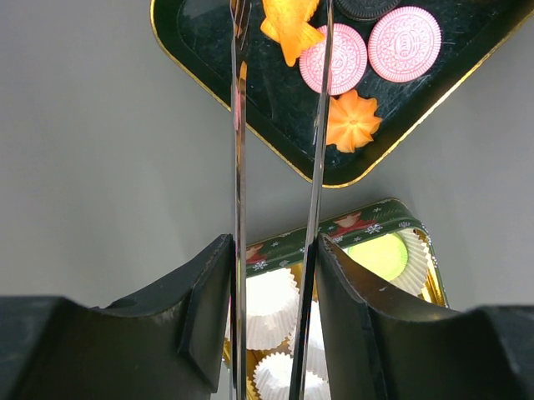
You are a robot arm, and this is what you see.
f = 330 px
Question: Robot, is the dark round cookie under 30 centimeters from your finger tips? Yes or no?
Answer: Yes

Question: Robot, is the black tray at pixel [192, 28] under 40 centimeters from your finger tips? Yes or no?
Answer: Yes

